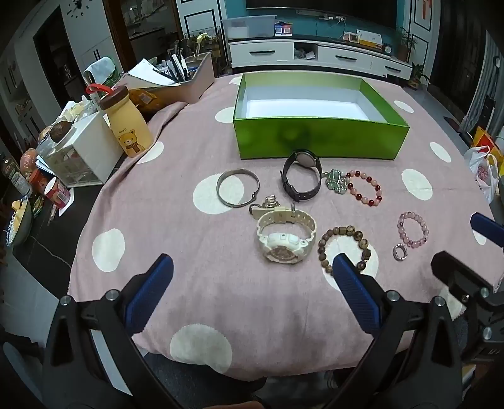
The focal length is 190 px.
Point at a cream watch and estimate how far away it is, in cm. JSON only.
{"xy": [280, 247], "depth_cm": 17.5}
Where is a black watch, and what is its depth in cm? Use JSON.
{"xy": [303, 156], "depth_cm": 25.8}
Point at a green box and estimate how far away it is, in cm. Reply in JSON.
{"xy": [357, 125], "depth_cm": 22.8}
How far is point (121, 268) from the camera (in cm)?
20.6
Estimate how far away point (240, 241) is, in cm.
22.0
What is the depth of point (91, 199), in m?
0.289
